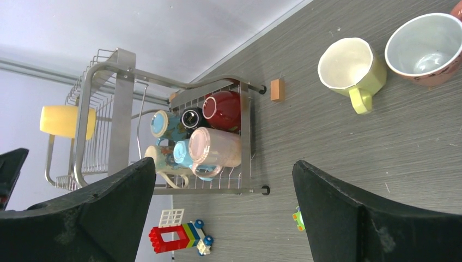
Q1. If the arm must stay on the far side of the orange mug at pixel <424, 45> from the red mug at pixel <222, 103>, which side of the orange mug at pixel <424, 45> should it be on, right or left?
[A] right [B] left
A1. [A] right

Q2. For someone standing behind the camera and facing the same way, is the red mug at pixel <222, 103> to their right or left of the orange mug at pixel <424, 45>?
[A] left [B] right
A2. [A] left

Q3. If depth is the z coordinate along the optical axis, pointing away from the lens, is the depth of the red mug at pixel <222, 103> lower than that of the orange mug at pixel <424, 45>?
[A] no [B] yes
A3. [A] no

